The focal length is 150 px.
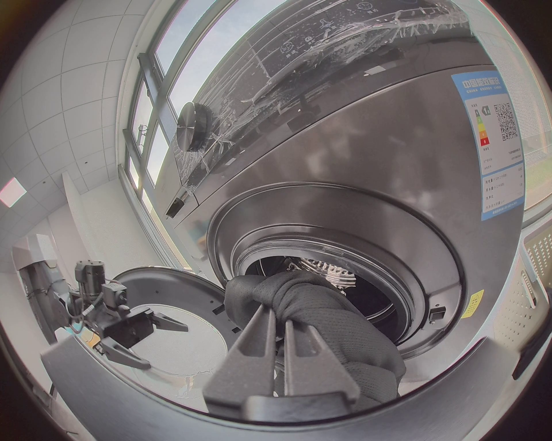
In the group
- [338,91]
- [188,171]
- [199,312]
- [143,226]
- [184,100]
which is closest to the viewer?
[338,91]

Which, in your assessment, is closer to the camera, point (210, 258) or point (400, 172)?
point (400, 172)

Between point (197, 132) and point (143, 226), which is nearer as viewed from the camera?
point (197, 132)

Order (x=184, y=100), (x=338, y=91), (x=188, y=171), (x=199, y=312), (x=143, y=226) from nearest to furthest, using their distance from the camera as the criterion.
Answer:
(x=338, y=91) → (x=188, y=171) → (x=199, y=312) → (x=184, y=100) → (x=143, y=226)

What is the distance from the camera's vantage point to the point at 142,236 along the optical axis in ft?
8.487

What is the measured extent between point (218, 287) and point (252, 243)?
0.194m

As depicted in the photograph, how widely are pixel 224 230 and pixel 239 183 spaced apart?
0.327 feet

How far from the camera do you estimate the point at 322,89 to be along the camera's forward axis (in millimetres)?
79

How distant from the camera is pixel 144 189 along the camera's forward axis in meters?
2.268

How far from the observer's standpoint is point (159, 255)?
2.745m

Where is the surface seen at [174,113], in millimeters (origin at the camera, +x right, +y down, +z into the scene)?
(-976, -1029, 1076)

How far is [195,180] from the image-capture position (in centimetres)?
18.7

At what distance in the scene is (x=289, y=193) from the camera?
0.139m

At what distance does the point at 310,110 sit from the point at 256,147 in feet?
0.185

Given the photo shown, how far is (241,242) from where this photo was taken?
0.227m

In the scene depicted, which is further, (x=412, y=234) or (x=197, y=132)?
(x=197, y=132)

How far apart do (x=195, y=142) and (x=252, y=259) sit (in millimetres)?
179

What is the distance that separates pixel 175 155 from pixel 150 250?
3.644 metres

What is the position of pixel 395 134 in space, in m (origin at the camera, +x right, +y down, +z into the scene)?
(0.079, -0.057, 0.073)

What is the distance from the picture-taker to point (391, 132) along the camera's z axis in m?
0.074

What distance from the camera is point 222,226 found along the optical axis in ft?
0.745

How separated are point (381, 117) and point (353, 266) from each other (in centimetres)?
13.7

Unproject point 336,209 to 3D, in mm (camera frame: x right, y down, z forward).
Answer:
(53, -10, 126)
